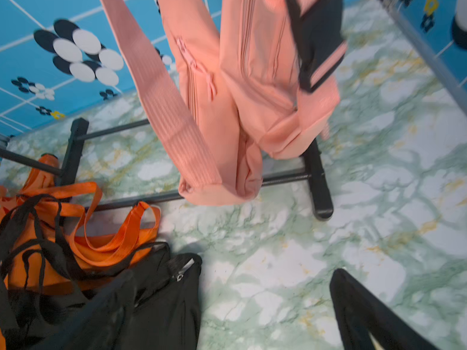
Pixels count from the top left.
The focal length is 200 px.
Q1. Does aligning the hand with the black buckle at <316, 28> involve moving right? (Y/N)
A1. Y

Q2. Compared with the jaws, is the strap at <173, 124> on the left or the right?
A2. left

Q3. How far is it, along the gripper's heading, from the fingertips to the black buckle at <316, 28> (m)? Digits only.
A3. 0.081

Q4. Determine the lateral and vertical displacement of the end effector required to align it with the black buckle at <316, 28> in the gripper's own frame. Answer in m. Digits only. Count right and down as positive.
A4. (0.052, -0.104)

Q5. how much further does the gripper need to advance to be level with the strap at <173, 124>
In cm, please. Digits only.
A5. 9.8

